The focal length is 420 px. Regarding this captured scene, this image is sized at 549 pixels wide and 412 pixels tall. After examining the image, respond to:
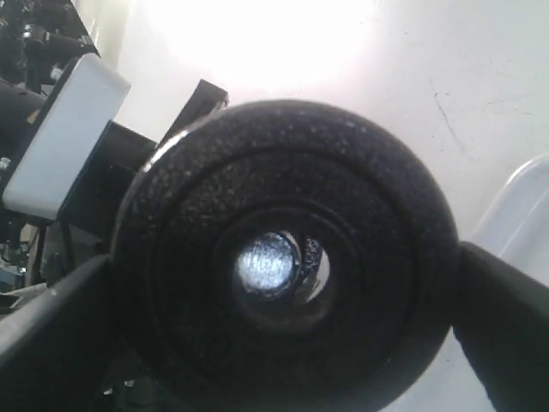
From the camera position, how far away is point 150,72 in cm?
70.1

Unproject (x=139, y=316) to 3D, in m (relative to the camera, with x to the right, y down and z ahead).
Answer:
(-0.030, 0.028, 0.095)

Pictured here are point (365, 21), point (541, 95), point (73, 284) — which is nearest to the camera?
point (73, 284)

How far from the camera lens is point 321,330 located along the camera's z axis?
96mm

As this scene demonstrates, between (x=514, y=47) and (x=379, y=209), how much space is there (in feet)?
0.592

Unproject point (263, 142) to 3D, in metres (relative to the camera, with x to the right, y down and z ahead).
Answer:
(-0.002, -0.010, 0.091)

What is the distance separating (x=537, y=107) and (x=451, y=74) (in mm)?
55

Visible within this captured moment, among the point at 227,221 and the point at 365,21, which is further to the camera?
the point at 365,21

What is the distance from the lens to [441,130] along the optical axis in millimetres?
249

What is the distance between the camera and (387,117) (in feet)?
0.927

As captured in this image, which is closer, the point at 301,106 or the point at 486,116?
the point at 301,106

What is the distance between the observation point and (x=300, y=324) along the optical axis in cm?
9.7

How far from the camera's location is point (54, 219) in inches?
7.61

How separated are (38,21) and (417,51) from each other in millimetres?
1271

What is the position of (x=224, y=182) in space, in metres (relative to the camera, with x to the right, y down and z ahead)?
(-0.011, -0.001, 0.092)

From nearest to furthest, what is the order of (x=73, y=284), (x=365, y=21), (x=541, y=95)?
(x=73, y=284)
(x=541, y=95)
(x=365, y=21)

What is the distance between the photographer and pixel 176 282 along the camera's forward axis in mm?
94

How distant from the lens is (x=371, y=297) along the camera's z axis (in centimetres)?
9.6

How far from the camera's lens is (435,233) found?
0.095 m

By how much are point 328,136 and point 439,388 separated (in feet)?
0.631

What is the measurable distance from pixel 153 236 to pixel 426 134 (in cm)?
20.7

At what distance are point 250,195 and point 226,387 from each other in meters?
0.044
